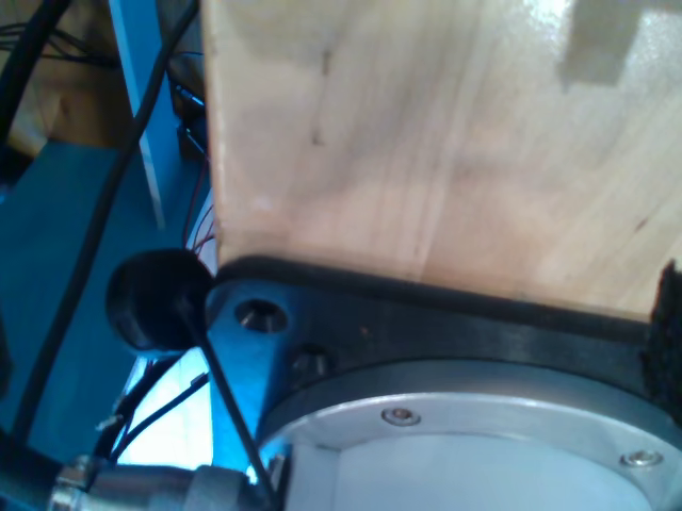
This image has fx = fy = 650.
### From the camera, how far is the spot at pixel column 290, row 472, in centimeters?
Approximately 15.1 cm.

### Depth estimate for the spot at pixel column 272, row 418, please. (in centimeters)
Approximately 15.4 cm.

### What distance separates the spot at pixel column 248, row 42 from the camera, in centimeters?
Approximately 9.6 cm.

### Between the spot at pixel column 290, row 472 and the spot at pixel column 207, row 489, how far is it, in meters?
Approximately 0.020 m.

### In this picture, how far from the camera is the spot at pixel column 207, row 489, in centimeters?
Approximately 15.3 cm.

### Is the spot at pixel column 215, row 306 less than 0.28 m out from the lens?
Yes.

